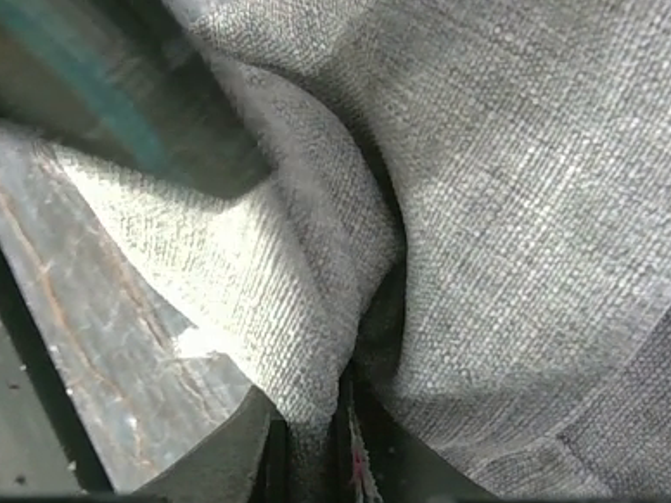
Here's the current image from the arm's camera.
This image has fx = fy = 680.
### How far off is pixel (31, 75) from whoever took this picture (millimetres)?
Approximately 63 mm.

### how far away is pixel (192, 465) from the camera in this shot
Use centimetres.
8.8 cm.

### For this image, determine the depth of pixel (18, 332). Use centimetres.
Somewhere near 24.3 cm.

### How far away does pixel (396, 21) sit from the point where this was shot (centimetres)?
12.0 cm.

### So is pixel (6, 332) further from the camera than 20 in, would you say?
No.

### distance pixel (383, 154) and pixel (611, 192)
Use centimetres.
roughly 4.0 cm

